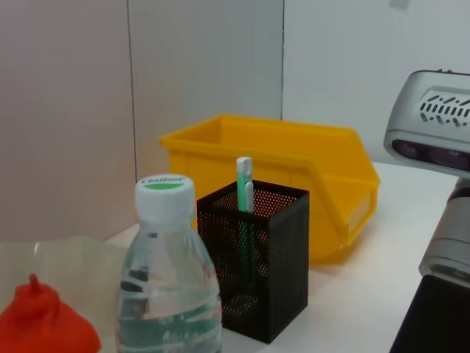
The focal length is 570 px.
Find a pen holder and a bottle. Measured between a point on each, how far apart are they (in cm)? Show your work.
Pen holder: at (259, 248), depth ≈ 45.1 cm
Bottle: at (169, 313), depth ≈ 30.1 cm
Offset across the image ≈ 4.6 cm
Depth offset = 45.1 - 30.1 = 15.0 cm
Straight-line distance = √(offset across the image² + depth offset²) = √(4.6² + 15.0²) = 15.7 cm
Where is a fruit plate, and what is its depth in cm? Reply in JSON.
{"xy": [82, 267], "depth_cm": 51.8}
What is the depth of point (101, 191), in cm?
64.5
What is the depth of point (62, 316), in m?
0.413
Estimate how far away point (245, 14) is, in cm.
88.3
